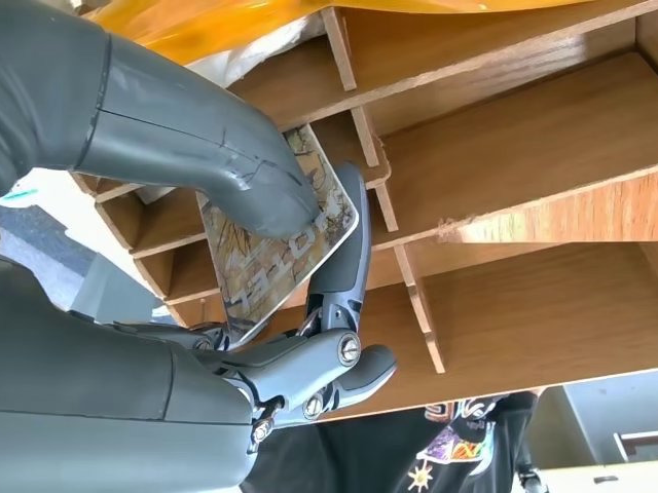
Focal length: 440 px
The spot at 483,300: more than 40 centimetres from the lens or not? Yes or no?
no
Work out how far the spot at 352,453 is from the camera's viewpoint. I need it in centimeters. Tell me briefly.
Its depth is about 64.1 centimetres.
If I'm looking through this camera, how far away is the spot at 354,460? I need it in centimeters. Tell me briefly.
It's 63.8 centimetres away.
